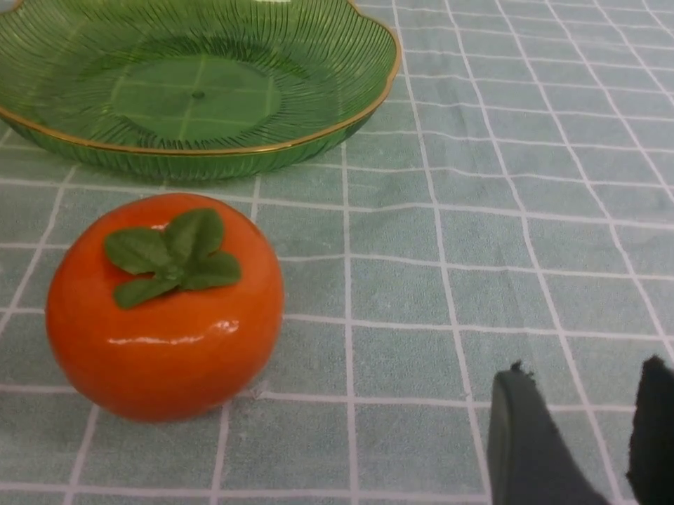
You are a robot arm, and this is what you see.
pixel <616, 199> depth (from camera) (centimetres):
36
depth to pixel <361, 400> (centimetres):
25
nearer item, pixel <497, 319> vs pixel <326, 50>:
pixel <497, 319>
distance from camera to pixel <151, 31> (centimetres):
45
